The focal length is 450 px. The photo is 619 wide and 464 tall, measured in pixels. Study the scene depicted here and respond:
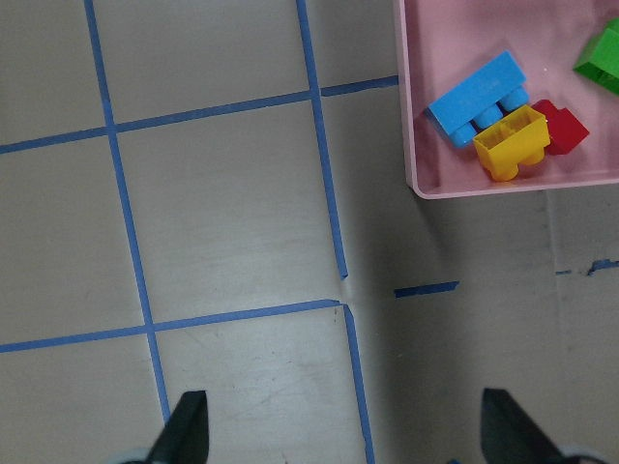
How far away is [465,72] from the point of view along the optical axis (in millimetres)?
489

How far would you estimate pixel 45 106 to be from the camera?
20.59 inches

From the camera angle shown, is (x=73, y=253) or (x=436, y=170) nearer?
(x=436, y=170)

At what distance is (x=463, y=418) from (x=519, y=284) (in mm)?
171

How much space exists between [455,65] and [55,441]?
0.660m

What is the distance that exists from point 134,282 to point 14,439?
0.870 ft

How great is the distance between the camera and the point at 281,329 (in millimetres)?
532

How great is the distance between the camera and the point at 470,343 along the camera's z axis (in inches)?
20.46

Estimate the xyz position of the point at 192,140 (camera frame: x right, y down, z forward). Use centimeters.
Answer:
(-13.7, -10.8, 51.7)

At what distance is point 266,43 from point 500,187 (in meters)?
0.295

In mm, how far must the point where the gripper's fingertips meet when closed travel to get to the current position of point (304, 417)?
415

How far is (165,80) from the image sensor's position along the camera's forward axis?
0.512 metres

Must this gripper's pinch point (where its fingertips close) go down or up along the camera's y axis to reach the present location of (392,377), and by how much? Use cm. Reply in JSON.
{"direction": "down", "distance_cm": 11.2}

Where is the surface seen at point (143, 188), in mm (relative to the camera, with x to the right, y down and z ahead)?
(-197, -53, 526)

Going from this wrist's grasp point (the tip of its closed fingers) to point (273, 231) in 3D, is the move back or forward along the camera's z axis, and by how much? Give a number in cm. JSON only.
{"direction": "forward", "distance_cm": 36.1}

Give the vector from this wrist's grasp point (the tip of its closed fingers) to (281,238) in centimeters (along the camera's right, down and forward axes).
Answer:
(-4.7, -5.2, 36.1)

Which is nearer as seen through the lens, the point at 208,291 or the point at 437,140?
the point at 437,140

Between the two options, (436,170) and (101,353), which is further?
(101,353)

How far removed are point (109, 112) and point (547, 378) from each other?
0.593 m

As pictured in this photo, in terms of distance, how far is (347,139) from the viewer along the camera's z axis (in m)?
0.506

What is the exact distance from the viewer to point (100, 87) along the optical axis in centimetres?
51.7

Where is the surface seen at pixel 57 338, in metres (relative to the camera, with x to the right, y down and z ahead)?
(-0.313, 0.129, 0.551)

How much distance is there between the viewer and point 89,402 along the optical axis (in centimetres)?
55.6

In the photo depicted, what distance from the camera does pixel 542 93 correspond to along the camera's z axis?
0.487 m

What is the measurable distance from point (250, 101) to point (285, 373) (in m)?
0.321
